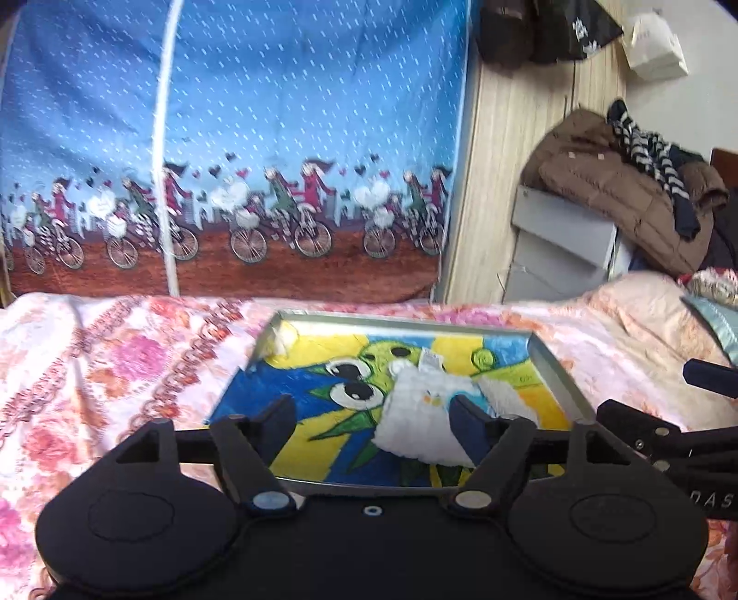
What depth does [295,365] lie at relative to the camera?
1.372ft

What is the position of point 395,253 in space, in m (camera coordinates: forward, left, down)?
(1.103, -0.071, -0.205)

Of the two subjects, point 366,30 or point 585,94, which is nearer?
point 366,30

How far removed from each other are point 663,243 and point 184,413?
40.11 inches

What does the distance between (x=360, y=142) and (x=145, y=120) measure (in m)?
0.648

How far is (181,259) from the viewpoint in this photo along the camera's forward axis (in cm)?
92.4

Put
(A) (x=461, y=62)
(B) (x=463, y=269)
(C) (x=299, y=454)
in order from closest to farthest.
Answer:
(C) (x=299, y=454) < (A) (x=461, y=62) < (B) (x=463, y=269)

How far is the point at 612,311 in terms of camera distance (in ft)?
2.150

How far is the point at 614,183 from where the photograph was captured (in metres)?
0.693

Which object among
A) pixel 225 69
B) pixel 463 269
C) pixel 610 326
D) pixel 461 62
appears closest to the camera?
pixel 610 326

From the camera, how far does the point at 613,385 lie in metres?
0.423

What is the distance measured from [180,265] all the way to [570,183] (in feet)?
3.802

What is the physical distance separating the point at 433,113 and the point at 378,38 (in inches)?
11.72

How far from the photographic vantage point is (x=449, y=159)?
3.281ft

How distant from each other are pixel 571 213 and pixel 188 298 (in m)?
0.963

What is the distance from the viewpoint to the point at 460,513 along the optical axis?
5.6 centimetres

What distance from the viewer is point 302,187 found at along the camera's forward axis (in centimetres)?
92.8

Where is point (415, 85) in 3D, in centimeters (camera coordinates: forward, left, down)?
(86.6, -12.8, -69.7)

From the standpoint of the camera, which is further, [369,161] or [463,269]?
[463,269]

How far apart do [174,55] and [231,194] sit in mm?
494

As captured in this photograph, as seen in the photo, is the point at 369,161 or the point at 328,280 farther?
the point at 328,280

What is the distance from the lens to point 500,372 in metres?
0.445

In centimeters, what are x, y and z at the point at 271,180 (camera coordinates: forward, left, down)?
(89.4, 28.6, -38.5)
